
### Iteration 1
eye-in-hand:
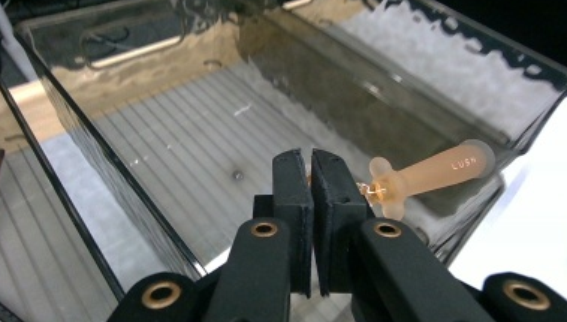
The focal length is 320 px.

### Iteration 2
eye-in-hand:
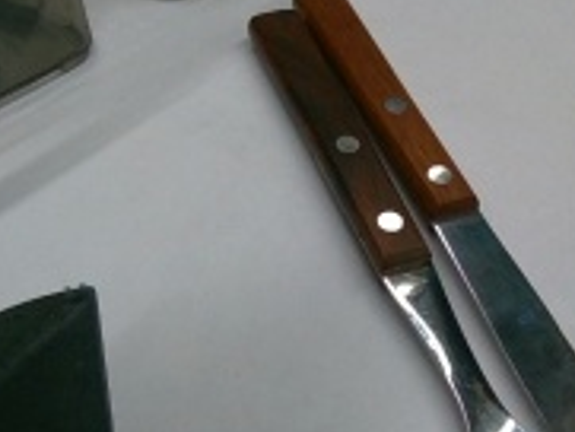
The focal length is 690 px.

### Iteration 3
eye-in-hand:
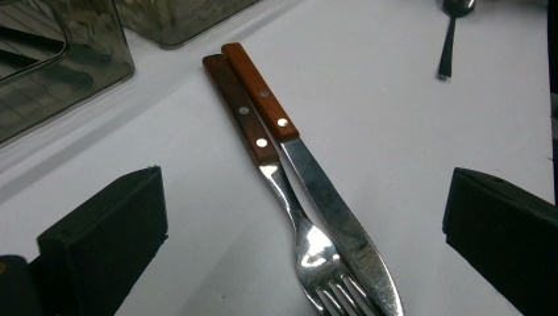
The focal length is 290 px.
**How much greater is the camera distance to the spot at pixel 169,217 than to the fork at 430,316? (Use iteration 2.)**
0.025 m

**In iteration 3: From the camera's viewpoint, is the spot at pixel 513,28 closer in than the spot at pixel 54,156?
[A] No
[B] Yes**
[A] No

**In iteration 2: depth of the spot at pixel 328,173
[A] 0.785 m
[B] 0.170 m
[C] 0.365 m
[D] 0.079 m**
[B] 0.170 m

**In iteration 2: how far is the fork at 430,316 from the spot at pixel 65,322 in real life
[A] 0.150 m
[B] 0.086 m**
[B] 0.086 m

